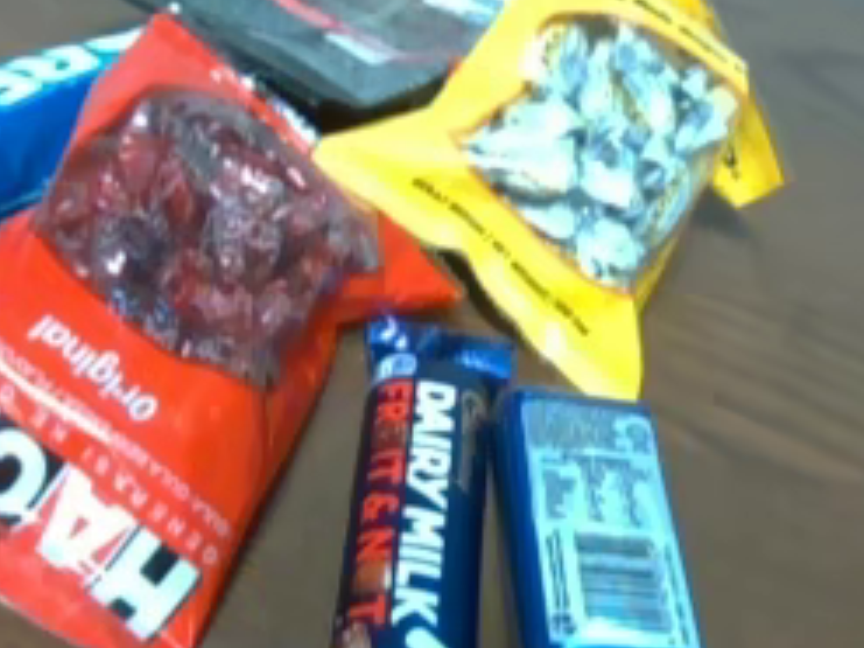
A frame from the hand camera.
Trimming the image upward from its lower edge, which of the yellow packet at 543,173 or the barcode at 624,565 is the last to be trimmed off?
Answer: the yellow packet
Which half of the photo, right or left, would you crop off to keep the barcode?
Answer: left
